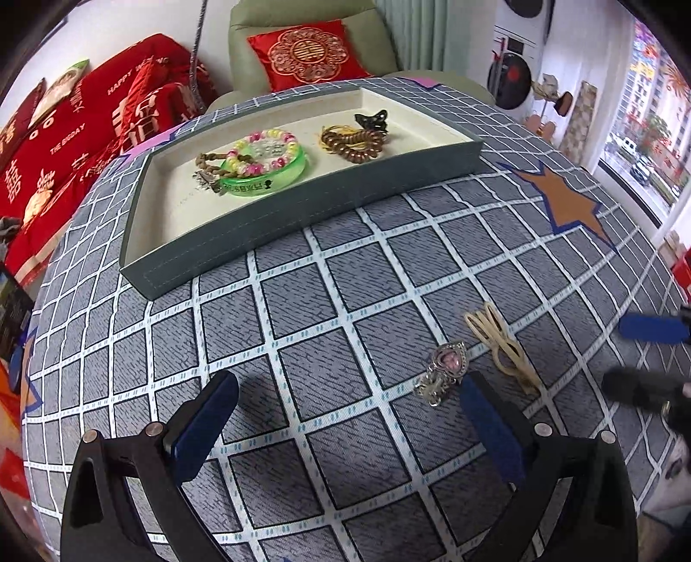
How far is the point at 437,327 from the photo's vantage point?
0.417 feet

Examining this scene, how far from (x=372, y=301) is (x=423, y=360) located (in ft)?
0.132

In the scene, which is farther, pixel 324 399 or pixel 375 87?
pixel 375 87

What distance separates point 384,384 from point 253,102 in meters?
0.507

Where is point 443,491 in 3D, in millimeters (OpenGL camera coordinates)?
(40, -82, -85)

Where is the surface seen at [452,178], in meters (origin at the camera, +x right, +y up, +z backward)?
(0.089, 0.100, -0.200)

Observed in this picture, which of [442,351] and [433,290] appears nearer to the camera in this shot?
[442,351]

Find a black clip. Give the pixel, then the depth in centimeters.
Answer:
(372,121), 21.3 centimeters

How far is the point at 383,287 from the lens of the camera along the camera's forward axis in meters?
0.141

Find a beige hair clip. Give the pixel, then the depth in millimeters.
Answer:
(501,350), 118 millimeters

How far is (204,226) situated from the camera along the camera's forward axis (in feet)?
0.415

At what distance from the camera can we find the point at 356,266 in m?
0.150

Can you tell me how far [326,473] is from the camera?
9.3cm

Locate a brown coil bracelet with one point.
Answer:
(354, 143)

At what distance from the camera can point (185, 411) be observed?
0.072 meters

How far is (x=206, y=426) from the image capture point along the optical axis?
0.076 meters

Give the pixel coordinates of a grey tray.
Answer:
(302, 216)

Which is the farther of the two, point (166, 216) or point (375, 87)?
point (375, 87)

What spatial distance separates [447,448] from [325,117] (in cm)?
35.1

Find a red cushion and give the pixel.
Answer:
(307,56)

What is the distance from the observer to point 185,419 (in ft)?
0.225

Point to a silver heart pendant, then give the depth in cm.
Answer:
[445, 368], 11.3 cm

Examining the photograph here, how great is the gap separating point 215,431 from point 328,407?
4.9 cm
